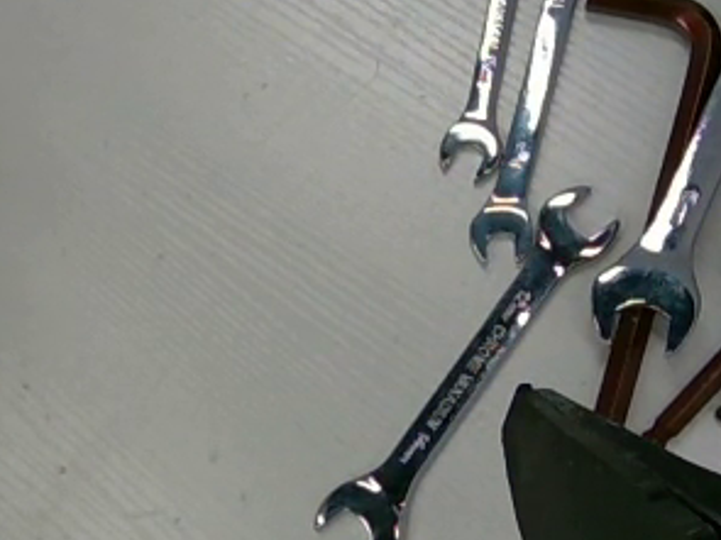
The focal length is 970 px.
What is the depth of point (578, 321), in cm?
31.5
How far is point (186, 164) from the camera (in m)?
0.362
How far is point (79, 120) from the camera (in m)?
0.377
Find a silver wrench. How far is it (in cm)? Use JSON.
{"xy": [375, 497], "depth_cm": 32.6}
